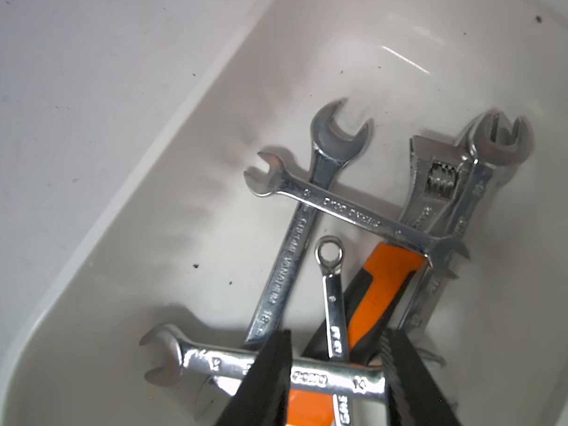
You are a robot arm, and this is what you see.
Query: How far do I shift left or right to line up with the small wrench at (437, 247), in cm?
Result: It's 5.2 centimeters to the right.
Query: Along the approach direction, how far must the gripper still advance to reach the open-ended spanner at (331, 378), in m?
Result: Approx. 0.028 meters.
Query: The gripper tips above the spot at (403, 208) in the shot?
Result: Nope.
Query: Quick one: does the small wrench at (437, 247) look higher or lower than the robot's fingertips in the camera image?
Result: The small wrench at (437, 247) is higher in the camera image.
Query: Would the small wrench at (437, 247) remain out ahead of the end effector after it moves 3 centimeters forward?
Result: Yep
